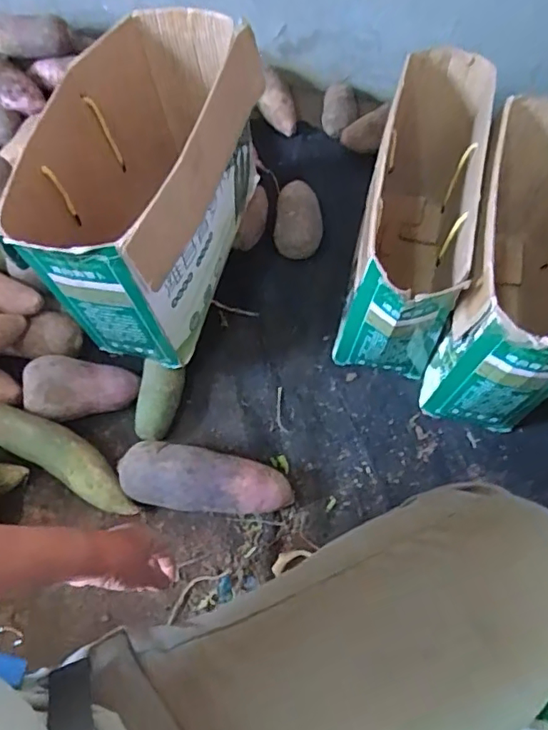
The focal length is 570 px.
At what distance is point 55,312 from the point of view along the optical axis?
810 millimetres

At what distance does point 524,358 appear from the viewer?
0.614 meters

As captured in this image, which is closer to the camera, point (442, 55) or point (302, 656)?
point (302, 656)

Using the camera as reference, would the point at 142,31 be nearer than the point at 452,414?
Yes

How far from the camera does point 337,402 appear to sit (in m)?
0.822

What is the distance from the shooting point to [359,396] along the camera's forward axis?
0.828 metres

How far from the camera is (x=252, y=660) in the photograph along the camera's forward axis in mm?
338

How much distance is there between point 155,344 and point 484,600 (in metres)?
0.511

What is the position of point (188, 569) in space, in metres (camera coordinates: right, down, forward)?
(-0.107, 0.257, 0.713)

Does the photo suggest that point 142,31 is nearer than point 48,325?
Yes

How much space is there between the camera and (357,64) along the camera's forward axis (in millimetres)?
1015

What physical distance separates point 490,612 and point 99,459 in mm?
541

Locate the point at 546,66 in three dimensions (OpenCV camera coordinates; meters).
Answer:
(0.446, -0.489, 0.930)

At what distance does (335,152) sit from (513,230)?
32.0 cm

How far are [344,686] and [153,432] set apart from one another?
501mm

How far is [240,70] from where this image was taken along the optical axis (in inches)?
26.57

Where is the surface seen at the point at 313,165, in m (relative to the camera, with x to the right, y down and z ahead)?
(0.067, -0.339, 0.964)

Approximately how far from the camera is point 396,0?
0.928m

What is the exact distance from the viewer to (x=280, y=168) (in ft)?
3.255

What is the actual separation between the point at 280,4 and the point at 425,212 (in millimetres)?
423

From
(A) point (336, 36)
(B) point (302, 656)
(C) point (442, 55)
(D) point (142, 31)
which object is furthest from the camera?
(A) point (336, 36)

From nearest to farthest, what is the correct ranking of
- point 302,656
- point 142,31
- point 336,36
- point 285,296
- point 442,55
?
1. point 302,656
2. point 142,31
3. point 442,55
4. point 285,296
5. point 336,36

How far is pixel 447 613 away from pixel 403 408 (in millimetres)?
508
